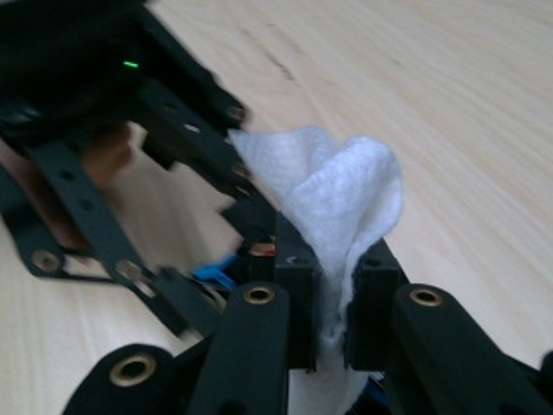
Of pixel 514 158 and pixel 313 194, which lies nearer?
pixel 313 194

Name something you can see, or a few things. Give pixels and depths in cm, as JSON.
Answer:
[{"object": "wet wipe", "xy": [332, 192], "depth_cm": 8.7}]

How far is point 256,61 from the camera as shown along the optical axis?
30.9 centimetres

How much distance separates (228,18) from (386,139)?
21.0 centimetres

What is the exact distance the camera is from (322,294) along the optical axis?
0.083 m

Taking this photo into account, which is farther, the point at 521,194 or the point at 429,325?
the point at 521,194

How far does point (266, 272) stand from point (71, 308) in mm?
147

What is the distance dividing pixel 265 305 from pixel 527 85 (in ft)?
0.962

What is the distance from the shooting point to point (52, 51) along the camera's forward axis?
0.110 metres

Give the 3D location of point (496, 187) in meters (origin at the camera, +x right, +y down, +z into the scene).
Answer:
(0.129, -0.012, 0.216)

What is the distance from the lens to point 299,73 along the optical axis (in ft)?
0.966

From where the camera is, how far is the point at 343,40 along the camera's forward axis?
1.048 ft

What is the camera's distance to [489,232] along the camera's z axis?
19.8cm

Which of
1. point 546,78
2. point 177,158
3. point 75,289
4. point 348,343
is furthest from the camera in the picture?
point 546,78

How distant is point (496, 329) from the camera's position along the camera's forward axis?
6.64 inches

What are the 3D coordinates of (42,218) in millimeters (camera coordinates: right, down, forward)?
(-69, 3, 112)

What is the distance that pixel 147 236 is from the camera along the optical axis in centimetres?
21.3

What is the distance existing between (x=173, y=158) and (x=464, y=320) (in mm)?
132
